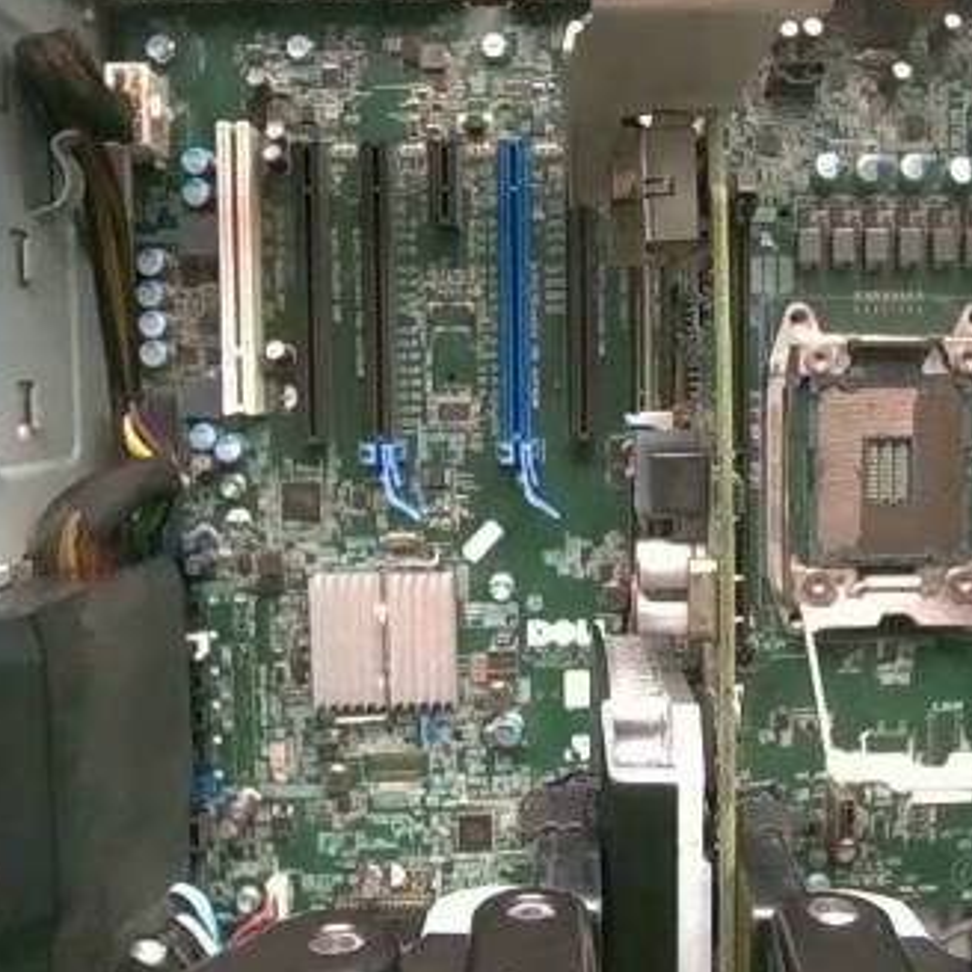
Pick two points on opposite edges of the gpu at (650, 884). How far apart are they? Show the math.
Physical span ≈ 1.1 cm
Edges: (604, 886), (710, 882)
Apparent span = √((710 − 604)² + (886 − 882)²) = 106 px
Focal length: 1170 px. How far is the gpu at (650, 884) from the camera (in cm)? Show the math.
Distance = focal length × physical span ÷ apparent span = 1170 × 1.1 ÷ 106 = 12.1 cm
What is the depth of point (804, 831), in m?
0.364
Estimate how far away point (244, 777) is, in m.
0.367
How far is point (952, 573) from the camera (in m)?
0.366
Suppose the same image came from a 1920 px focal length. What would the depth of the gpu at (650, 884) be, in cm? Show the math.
Distance = focal length × physical span ÷ apparent span = 1920 × 1.1 ÷ 106 = 19.9 cm
